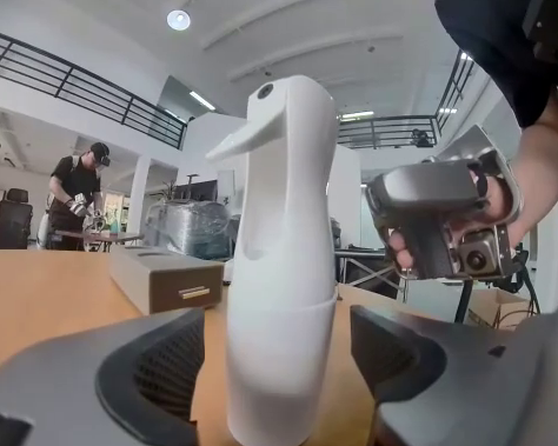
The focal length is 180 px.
the spot at pixel <184, 224> distance from lens - 1.25 metres.
camera range to the spot at pixel <161, 297> - 0.22 metres.
distance to the spot at pixel <366, 132> minus distance to the spot at pixel <353, 180> - 1.75 metres.
farther object (the spot at pixel <339, 111> | the spot at pixel <167, 128>) - The spot at pixel <339, 111>.
spatial distance the spot at pixel <161, 297> to the spot at pixel <366, 132> - 5.38 metres.
direct distance the spot at pixel <167, 128>–the spot at pixel <184, 224> - 4.64 metres.
distance from camera to the spot at pixel <152, 135> - 3.86 metres.
